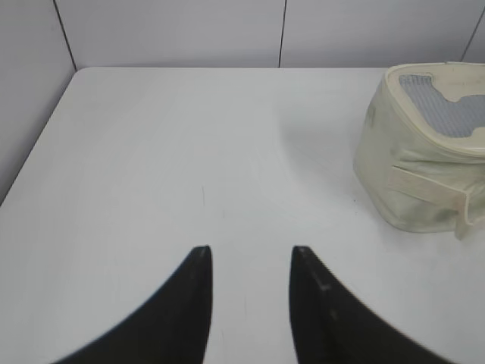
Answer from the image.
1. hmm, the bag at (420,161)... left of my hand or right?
Right.
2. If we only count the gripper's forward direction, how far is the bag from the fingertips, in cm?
25.5 centimeters.
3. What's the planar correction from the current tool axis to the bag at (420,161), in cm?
Right 17.3 centimeters, down 5.1 centimeters.
